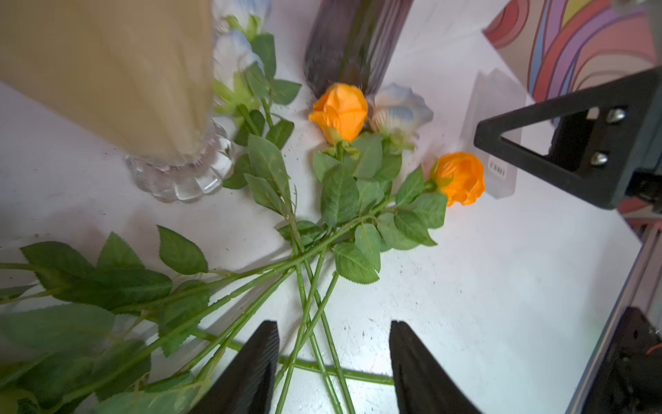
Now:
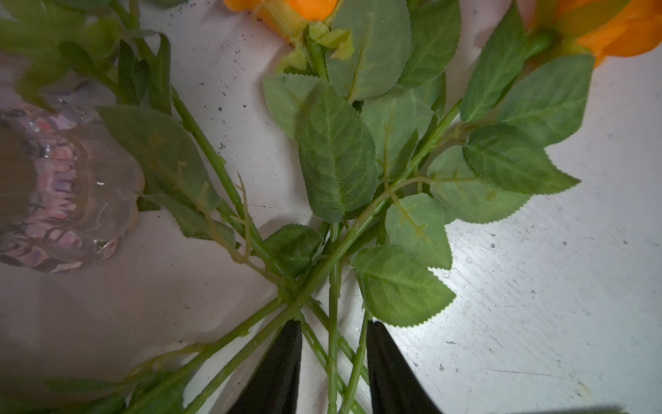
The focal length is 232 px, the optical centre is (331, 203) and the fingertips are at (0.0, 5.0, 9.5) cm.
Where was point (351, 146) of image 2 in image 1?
[349, 193]
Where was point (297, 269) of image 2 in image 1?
[305, 242]
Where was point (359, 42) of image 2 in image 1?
[360, 155]
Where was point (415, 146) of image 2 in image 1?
[374, 205]
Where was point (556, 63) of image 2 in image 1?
[433, 194]
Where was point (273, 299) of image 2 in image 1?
[284, 258]
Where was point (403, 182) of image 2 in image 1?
[367, 216]
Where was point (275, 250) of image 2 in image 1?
[299, 230]
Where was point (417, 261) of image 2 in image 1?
[364, 258]
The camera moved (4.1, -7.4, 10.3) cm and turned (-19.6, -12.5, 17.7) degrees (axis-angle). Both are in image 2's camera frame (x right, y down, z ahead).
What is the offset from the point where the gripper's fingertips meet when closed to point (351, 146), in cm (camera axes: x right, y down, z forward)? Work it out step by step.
In image 1: (349, 193)
Lens distortion: small
Without the rotation = (349, 193) rotated by (19.6, 12.5, -17.7) degrees = (387, 93)
Shift in y = 93 - 146 = -53 px
Pixels from centre = 93 - 203 = -110 px
Depth = (focal length * move down - pixels from centre * move ahead) / shift = (232 * (-7.4) - (-110) * 10.3) / (-53) = (-1716.8 - (-1133)) / (-53) = -583.8 / (-53) = 11.0 cm
Right of the camera = (x - centre x) * depth / focal length = (351 - 331) * 11.0 / 232 = 0.9 cm
Down from the camera = (y - centre y) * depth / focal length = (146 - 203) * 11.0 / 232 = -2.7 cm
Offset = (right, down, depth) - fingertips = (0.9, -2.7, 11.0) - (0.0, 5.0, 9.5) = (0.9, -7.7, 1.5) cm
Would closing now pinch that exact spot? no
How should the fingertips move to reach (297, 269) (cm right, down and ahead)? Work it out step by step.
In image 1: (305, 242)
Lens distortion: small
Without the rotation = (305, 242) rotated by (19.6, 12.5, -17.7) degrees = (356, 161)
Shift in y = 161 - 269 = -108 px
Pixels from centre = 161 - 203 = -42 px
Depth = (focal length * move down - pixels from centre * move ahead) / shift = (232 * (-7.4) - (-42) * 10.3) / (-108) = (-1716.8 - (-432.6)) / (-108) = -1284.2 / (-108) = 11.9 cm
Right of the camera: about -1.8 cm
Down from the camera: about 3.2 cm
Offset = (right, down, depth) - fingertips = (-1.8, 3.2, 11.9) - (0.0, 5.0, 9.5) = (-1.8, -1.8, 2.4) cm
Would closing now pinch that exact spot? no
